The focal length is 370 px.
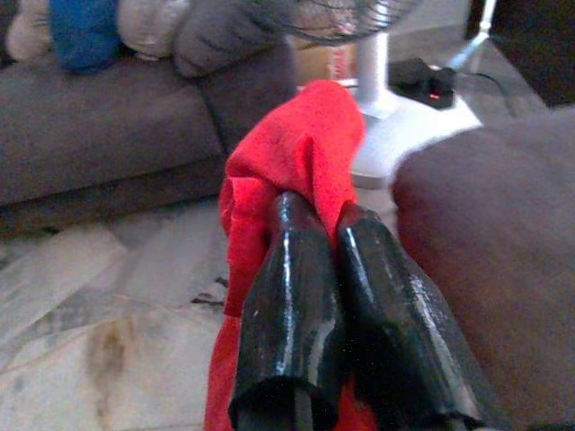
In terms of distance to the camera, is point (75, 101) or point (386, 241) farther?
point (75, 101)

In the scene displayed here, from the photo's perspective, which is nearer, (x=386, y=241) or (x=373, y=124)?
(x=386, y=241)

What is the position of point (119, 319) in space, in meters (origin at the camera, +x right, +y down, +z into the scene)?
(-0.423, 0.269, 0.916)

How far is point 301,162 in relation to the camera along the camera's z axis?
0.09 metres

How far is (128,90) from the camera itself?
2.805 ft

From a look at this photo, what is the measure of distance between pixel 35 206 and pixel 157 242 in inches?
13.45

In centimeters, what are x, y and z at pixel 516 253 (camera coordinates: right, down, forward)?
(15.1, 2.7, 23.9)

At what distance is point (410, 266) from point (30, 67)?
1.24 m

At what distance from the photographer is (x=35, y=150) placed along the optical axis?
0.88 metres

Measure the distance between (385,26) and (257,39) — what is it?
1.192 ft

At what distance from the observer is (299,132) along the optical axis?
0.10 m

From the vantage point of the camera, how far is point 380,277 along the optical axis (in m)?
0.06

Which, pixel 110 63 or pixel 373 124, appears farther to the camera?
pixel 110 63

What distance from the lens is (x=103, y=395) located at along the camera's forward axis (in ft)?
2.61

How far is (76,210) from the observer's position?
1.04 metres

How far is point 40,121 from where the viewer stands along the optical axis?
34.15 inches

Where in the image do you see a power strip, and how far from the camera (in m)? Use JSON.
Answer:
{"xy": [430, 73], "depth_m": 0.735}

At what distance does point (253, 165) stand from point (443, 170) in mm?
242
